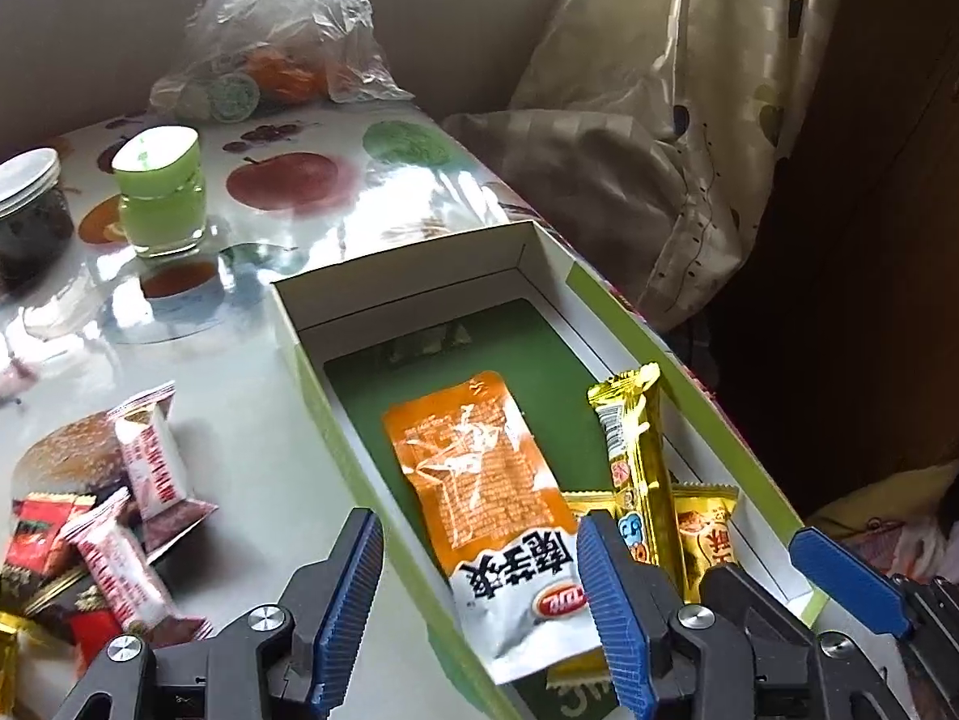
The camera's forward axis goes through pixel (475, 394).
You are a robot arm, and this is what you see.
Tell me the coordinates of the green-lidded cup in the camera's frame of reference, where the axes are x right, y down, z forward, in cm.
-16.5, -11.9, 20.0
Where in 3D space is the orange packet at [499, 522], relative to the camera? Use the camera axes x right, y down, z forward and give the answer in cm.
0.9, 4.5, 17.2
